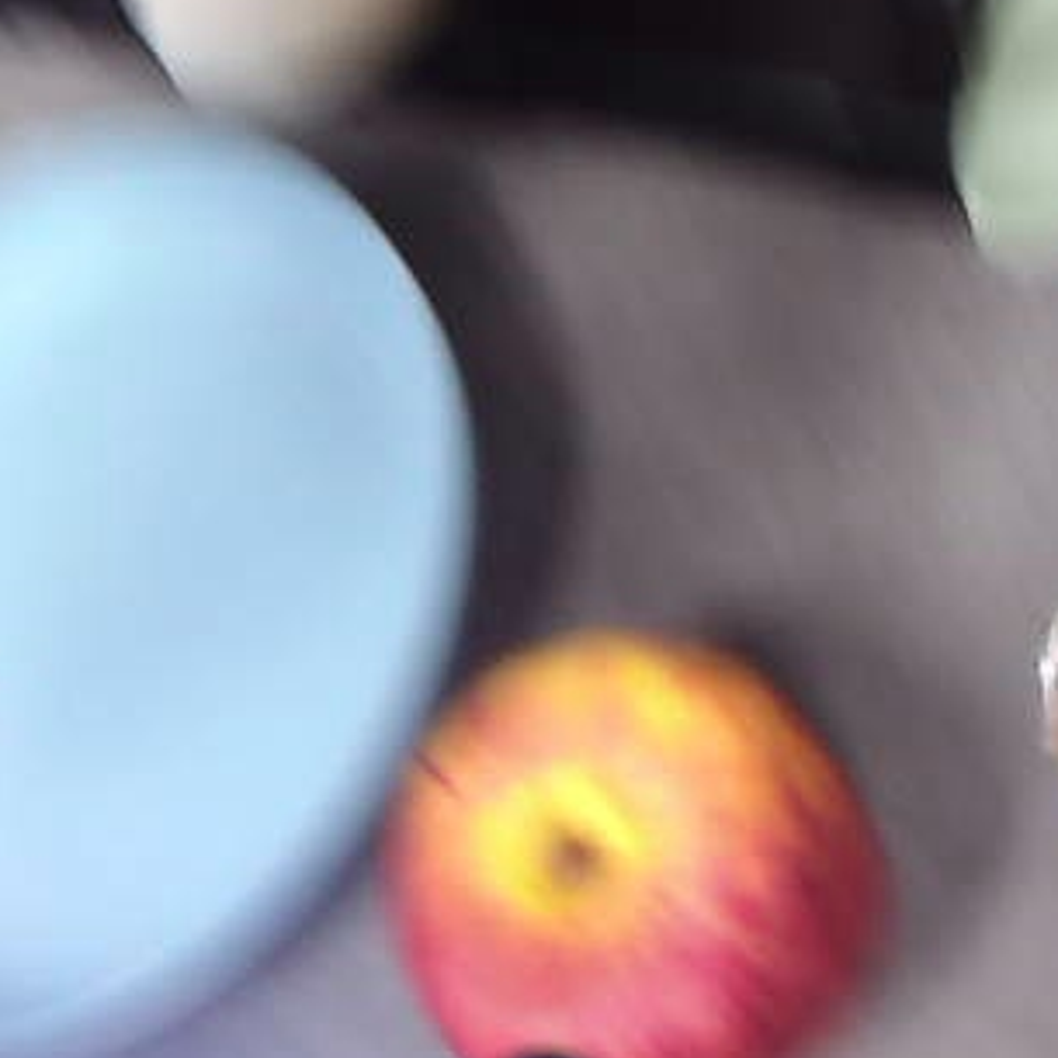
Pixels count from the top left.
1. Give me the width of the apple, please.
Approx. 2.7 inches.
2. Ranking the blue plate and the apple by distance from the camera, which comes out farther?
The blue plate.
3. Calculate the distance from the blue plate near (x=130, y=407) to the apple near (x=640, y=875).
Approx. 7.2 inches.
